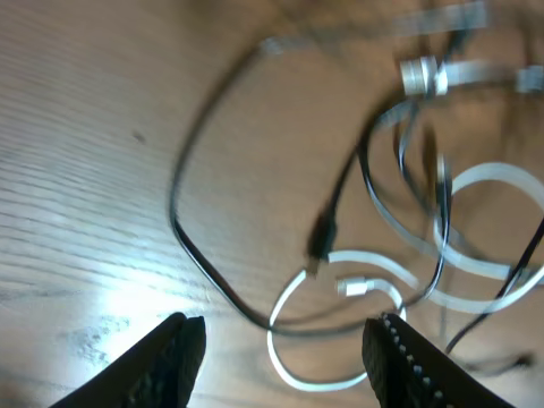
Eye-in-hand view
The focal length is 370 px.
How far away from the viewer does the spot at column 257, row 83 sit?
around 0.219 meters
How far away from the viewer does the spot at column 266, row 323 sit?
around 0.274 meters
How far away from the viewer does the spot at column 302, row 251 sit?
around 0.263 meters
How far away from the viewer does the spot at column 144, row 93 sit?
around 0.204 meters
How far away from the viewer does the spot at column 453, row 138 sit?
around 0.271 meters
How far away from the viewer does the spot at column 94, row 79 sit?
around 0.195 meters
